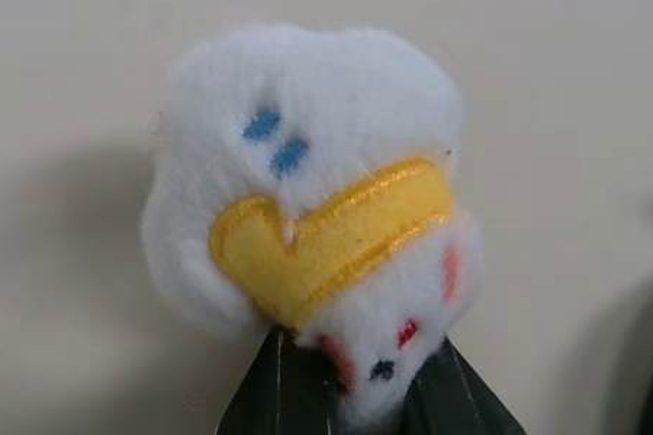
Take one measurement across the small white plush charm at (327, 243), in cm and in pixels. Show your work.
Real size ~ 4.8 cm
Edges: (156, 158), (463, 311)
Size in the image = sqrt((463 - 156)**2 + (311 - 158)**2) = 343 px
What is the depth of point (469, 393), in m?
0.071
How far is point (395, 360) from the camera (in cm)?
6.9
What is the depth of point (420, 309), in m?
0.070
